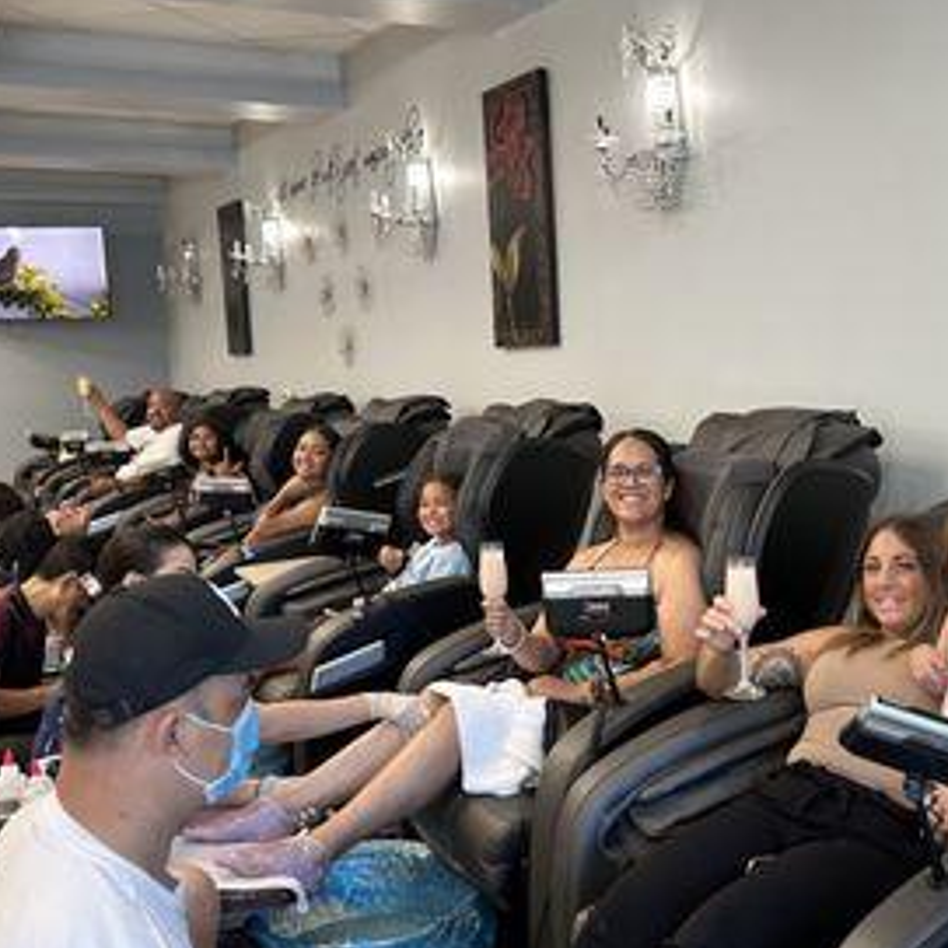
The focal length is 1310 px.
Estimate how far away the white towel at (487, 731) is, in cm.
270.5
